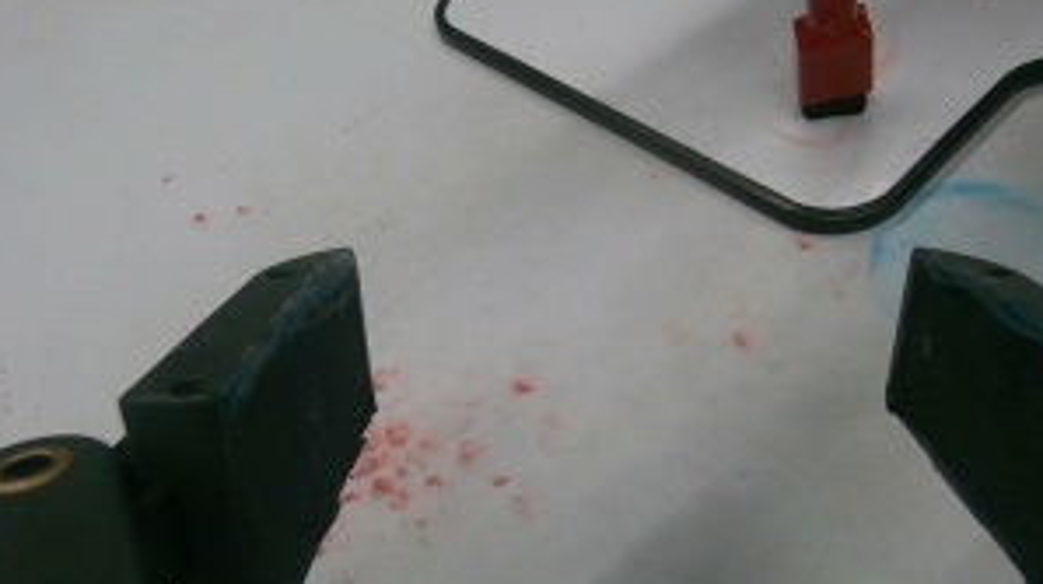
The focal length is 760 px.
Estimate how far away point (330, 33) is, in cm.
24.7
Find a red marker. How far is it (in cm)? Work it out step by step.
Position in the image: (831, 29)
Edges: (795, 23), (865, 19)
Apparent size = √((865 − 795)² + (23 − 19)²) = 70 px
Real size ≈ 1.5 cm
Depth = focal length × real size ÷ apparent size = 760 × 1.5 ÷ 70 = 16.3 cm
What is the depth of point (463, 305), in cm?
17.2
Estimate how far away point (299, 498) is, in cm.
8.8
